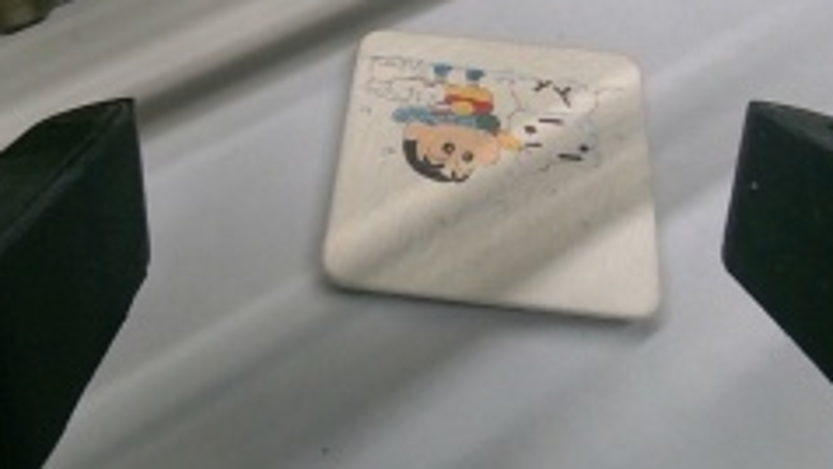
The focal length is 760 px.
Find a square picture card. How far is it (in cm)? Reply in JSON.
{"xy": [495, 173], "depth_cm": 14.0}
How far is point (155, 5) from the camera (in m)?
0.166
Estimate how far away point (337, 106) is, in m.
0.153
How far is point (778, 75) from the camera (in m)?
0.160
